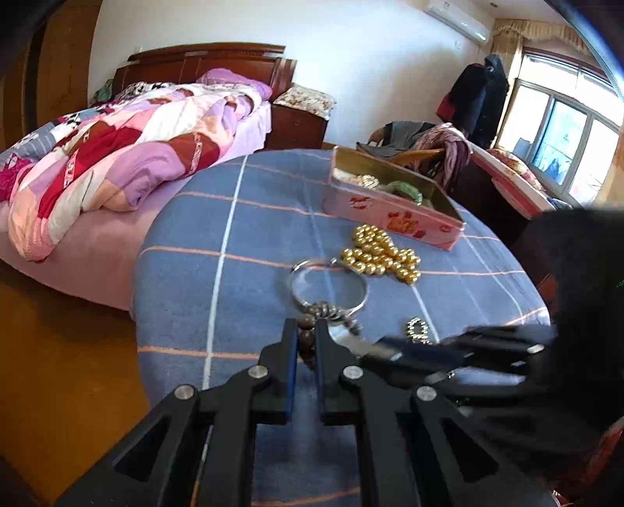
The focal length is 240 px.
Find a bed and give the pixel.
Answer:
[116,148]

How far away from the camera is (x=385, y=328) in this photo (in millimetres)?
179

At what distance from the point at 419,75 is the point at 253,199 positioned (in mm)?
2679

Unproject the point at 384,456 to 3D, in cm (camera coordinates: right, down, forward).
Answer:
(1.9, 4.6, 4.2)

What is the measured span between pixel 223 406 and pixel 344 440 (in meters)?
0.09

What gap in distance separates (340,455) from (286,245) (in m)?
0.18

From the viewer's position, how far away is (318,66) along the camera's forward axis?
1707 mm

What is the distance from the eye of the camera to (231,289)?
0.17 m

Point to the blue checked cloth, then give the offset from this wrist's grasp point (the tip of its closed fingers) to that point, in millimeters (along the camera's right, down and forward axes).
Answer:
(218, 218), offset (-83, -81, 89)

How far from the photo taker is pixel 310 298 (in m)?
0.18

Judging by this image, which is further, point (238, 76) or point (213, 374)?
point (238, 76)

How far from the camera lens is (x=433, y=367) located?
0.328 feet

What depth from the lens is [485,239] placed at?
351 mm

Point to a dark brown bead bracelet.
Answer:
[325, 312]

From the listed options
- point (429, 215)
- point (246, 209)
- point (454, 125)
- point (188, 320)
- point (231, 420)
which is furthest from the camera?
point (454, 125)

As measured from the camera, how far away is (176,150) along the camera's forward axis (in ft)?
1.53

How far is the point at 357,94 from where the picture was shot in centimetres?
190.3

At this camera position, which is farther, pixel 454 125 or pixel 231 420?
pixel 454 125

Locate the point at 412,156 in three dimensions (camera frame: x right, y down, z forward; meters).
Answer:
(0.558, -0.562, 1.047)

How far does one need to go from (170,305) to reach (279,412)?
0.375 feet
